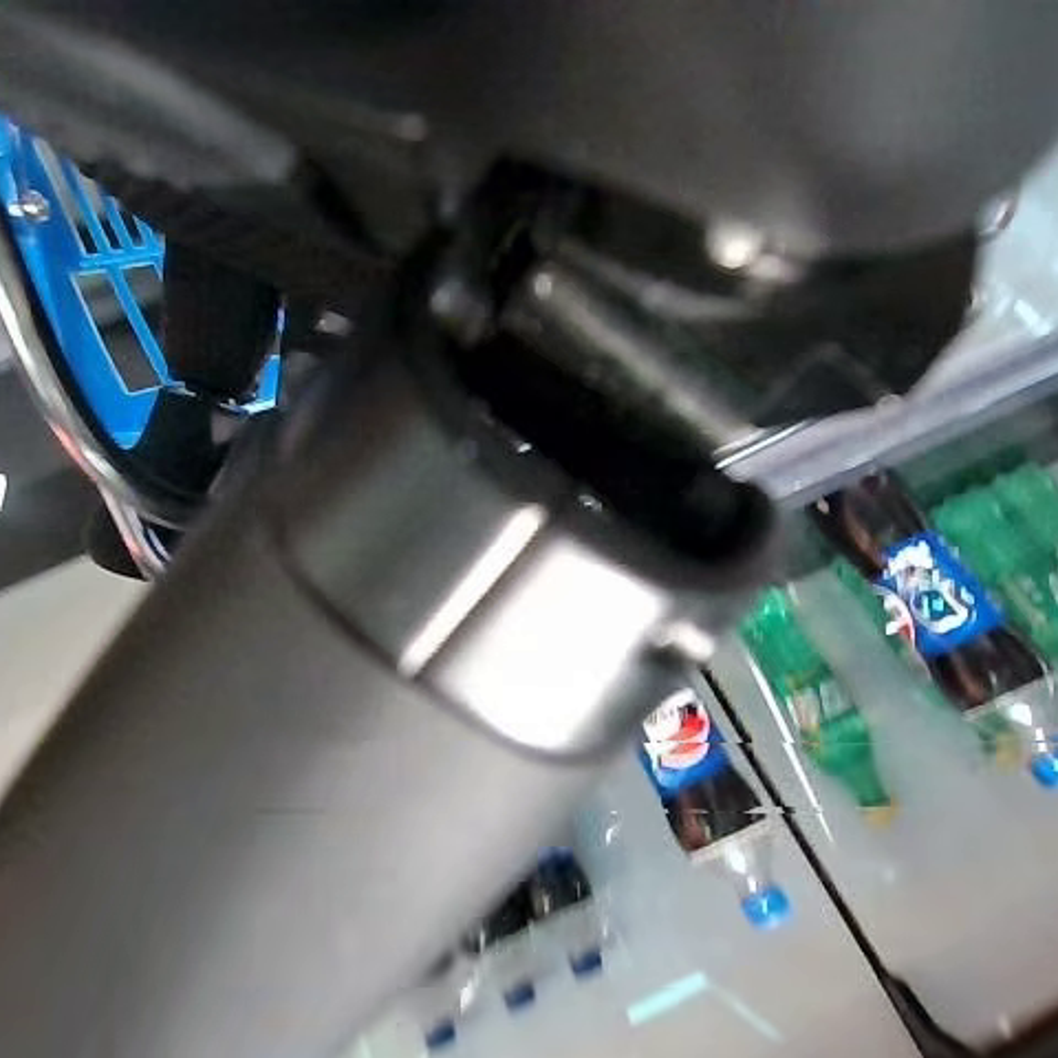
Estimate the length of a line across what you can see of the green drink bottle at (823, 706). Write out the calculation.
Actual size ≈ 5.6 cm
Edge pixels: (794, 725), (846, 692)
Apparent size = sqrt((846 - 794)^2 + (725 - 692)^2) = 62 px
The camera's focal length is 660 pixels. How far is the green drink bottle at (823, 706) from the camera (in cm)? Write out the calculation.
Distance = focal length * actual size / apparent size = 660 * 5.6 / 62 = 59.6 cm
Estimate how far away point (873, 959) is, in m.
0.54
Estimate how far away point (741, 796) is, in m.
0.44
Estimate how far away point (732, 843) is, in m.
0.43
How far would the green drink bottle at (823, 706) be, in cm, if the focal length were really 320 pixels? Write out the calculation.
Distance = focal length * actual size / apparent size = 320 * 5.6 / 62 = 28.9 cm
